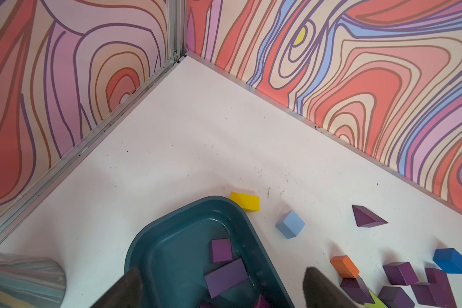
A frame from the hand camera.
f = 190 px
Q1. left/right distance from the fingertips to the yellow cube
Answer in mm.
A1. right by 47mm

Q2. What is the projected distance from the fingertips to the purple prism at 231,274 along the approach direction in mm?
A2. 127mm

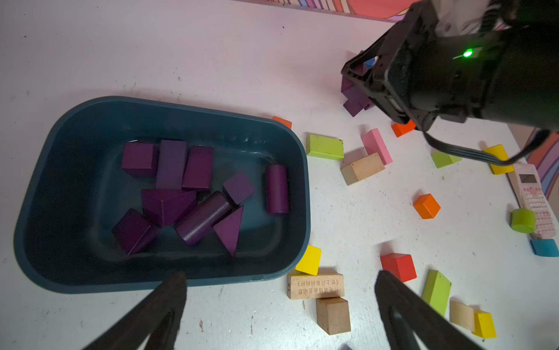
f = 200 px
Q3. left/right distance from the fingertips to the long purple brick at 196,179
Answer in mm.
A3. left by 99mm

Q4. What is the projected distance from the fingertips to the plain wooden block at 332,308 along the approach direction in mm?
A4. 75mm

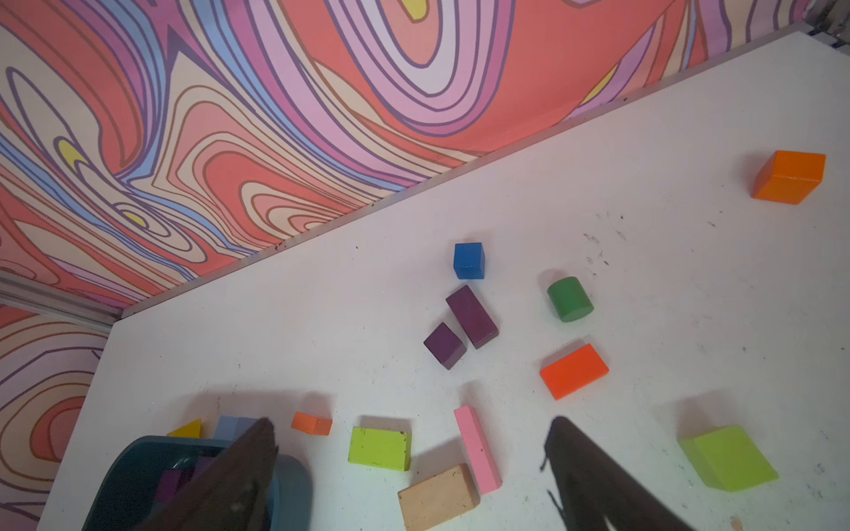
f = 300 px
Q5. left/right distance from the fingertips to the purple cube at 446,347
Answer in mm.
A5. right by 35mm

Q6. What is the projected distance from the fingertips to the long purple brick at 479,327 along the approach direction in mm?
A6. 188mm

